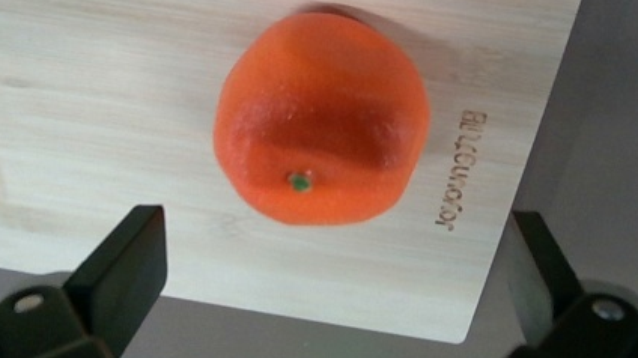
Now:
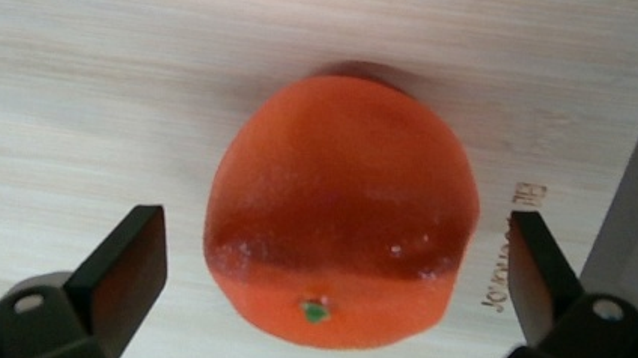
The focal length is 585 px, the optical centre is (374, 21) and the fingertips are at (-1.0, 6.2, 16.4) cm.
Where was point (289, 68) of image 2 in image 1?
[281, 10]
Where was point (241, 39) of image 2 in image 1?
out of view
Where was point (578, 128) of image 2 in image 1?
[510, 63]
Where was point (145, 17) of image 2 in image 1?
out of view
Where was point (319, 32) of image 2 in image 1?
out of view
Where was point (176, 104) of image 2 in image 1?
[188, 41]
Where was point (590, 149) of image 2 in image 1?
[520, 81]
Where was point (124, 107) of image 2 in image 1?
[143, 44]
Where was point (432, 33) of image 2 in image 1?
out of view
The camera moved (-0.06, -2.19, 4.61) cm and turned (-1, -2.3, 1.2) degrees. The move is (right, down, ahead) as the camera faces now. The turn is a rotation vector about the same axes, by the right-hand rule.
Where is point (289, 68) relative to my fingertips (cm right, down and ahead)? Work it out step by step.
Match in image 1: (281, 10)
Lens distortion: small
Without the rotation = (281, 10) rotated by (1, 2.3, -1.2) degrees = (305, 2)
Parallax in y = 2 - 68 = -66 px
Pixels from centre = 2 - 21 = -19 px
Depth = (focal length * move down - pixels from centre * move ahead) / parallax = (585 * (-2.19) - (-19) * 4.61) / (-66) = (-1281.15 - (-87.59)) / (-66) = -1193.56 / (-66) = 18.1 cm
Right of the camera = (x - centre x) * depth / focal length = (289 - 374) * 18.1 / 585 = -2.6 cm
Down from the camera = (y - centre y) * depth / focal length = (68 - 21) * 18.1 / 585 = 1.5 cm
Offset = (right, down, depth) - fingertips = (-2.6, 1.5, 18.1) - (-1.0, 6.2, 16.4) = (-1.6, -4.7, 1.7) cm
Is that point where the fingertips would close? no
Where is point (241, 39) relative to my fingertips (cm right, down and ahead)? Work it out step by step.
Match in image 1: out of view, so can't triangulate
Depth ~ 17.4 cm
Right of the camera = (x - centre x) * depth / focal length = (241 - 374) * 17.4 / 585 = -4.0 cm
Down from the camera = (y - centre y) * depth / focal length = (39 - 21) * 17.4 / 585 = 0.5 cm
Offset = (right, down, depth) - fingertips = (-4.0, 0.5, 17.4) - (-1.0, 6.2, 16.4) = (-3.0, -5.7, 1.0) cm
Is that point where the fingertips would close? no
